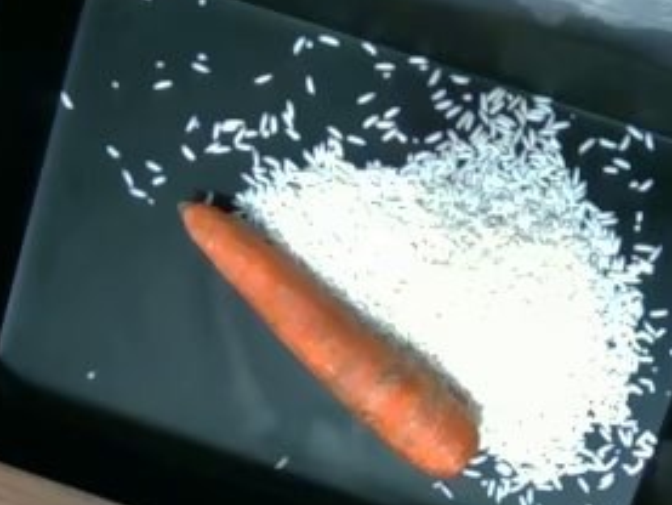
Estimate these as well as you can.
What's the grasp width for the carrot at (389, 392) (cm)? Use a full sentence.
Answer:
In reality, the carrot at (389, 392) is 2.4 centimetres wide.
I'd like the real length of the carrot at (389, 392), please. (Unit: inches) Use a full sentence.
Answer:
Based on the photo, the length of the carrot at (389, 392) is estimated at 5.2 inches.
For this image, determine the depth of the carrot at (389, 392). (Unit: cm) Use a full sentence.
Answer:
The z-distance from the camera to the carrot at (389, 392) is 26.6 centimetres.
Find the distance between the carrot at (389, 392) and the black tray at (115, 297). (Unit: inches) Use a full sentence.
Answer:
The real-world distance between the carrot at (389, 392) and the black tray at (115, 297) is approximately 4.5 inches.
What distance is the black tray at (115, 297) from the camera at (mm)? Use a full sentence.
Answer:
The black tray at (115, 297) is at a depth of 297 millimetres.
